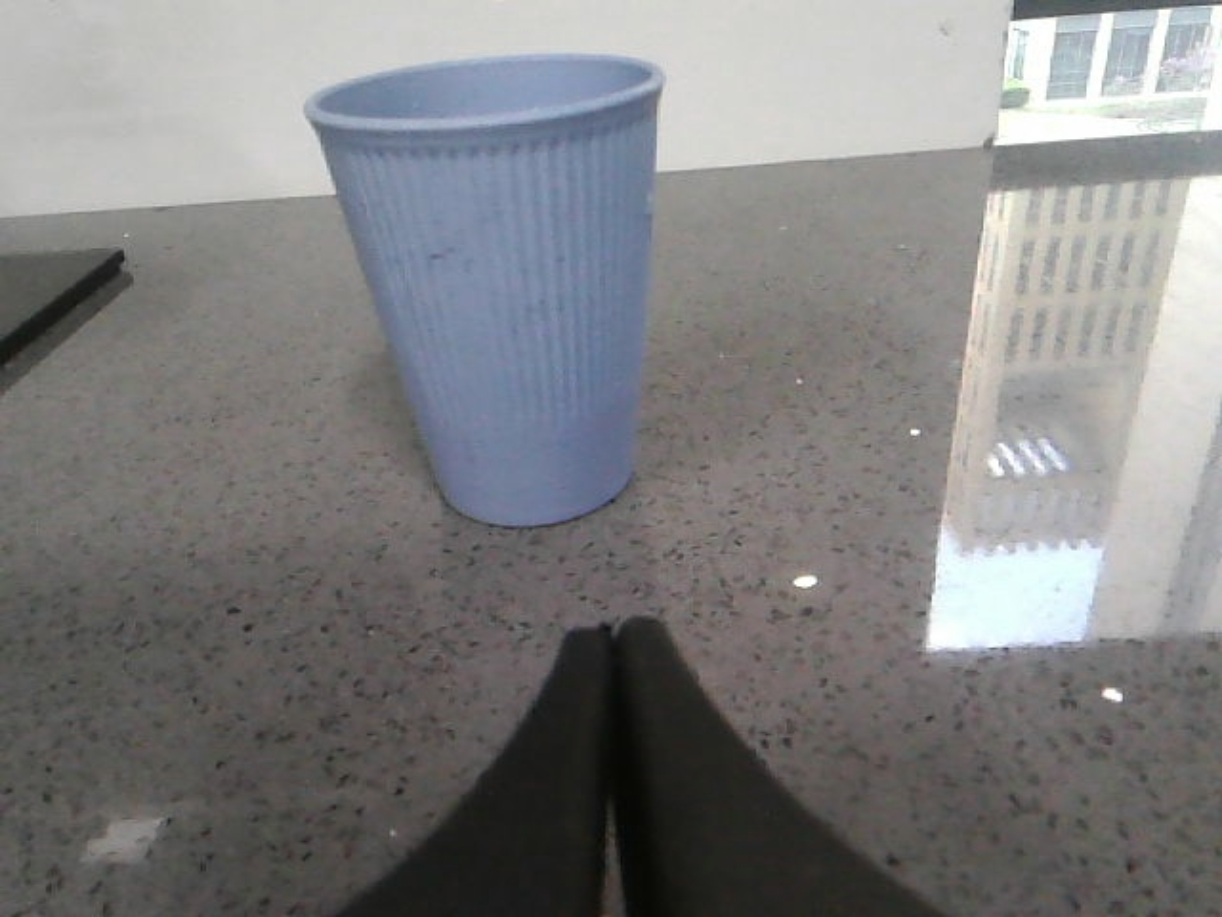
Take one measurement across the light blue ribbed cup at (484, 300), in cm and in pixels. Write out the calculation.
True span: about 12.1 cm
Opposite edges: (484, 60), (484, 522)
Span in pixels = 522 - 60 = 462 px
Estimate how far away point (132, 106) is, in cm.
52.7
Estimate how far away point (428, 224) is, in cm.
19.5
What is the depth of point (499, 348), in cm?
21.1
